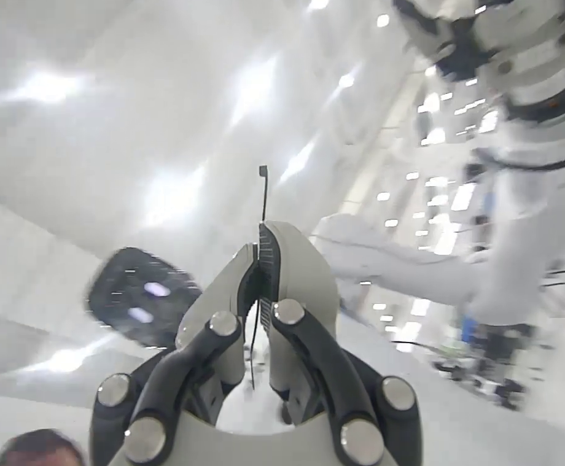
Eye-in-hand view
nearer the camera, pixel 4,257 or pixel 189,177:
pixel 4,257
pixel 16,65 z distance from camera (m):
2.46
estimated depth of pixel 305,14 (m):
4.33
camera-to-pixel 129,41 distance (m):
3.08
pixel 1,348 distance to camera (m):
2.21
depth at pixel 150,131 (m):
3.48
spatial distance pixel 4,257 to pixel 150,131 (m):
2.10
